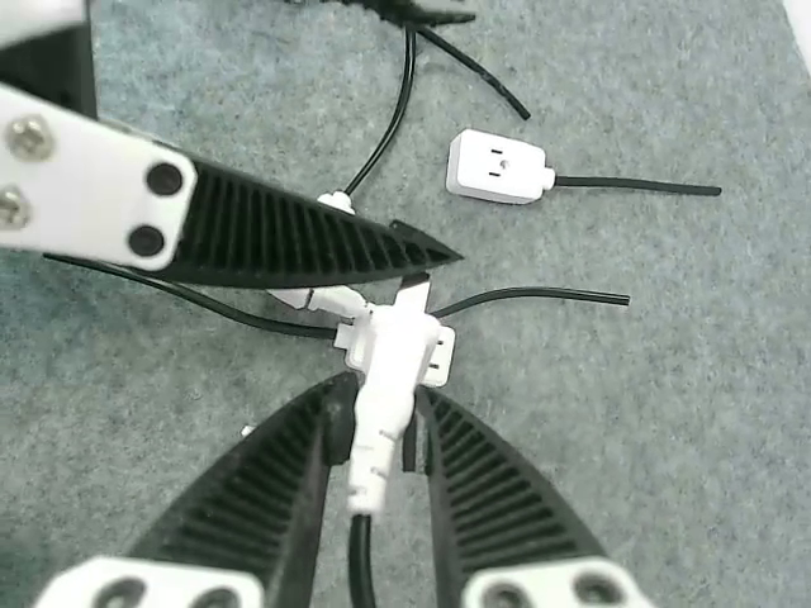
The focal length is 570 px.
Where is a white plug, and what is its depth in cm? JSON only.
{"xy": [491, 167], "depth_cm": 29.7}
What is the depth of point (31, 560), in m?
0.238
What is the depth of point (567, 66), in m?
0.340
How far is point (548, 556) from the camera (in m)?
0.081
